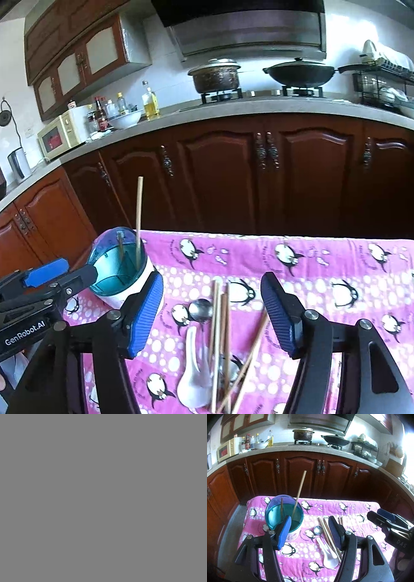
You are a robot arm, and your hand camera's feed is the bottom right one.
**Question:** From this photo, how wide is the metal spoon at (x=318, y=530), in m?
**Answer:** 0.041

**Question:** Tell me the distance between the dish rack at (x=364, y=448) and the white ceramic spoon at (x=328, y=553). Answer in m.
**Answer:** 1.419

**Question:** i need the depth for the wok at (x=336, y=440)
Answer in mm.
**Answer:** 692

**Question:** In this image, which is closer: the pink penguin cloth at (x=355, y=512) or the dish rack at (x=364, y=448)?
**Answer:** pink penguin cloth

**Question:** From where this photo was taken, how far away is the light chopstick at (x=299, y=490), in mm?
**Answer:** 243

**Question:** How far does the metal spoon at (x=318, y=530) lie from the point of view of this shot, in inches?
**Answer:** 12.5

